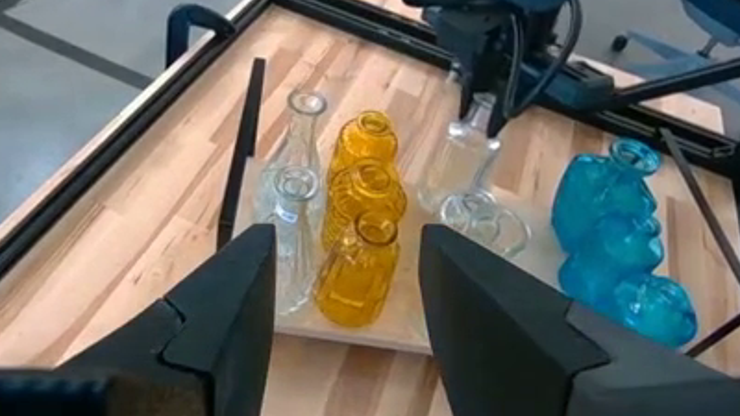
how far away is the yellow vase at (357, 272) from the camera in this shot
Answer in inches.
approximately 19.6 in
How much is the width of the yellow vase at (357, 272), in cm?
approximately 5.6 cm
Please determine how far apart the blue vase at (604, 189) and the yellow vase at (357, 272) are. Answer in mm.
approximately 269 mm
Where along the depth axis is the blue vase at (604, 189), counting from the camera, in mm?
approximately 582 mm
